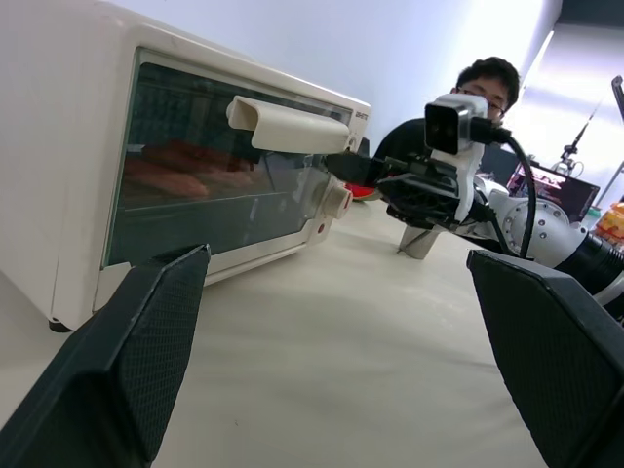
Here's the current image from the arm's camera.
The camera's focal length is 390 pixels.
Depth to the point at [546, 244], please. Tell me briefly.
The point at [546, 244] sits about 0.345 m away.
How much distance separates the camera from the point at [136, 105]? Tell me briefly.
That's 0.188 m.
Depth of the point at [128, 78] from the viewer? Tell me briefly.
Somewhere near 0.179 m.
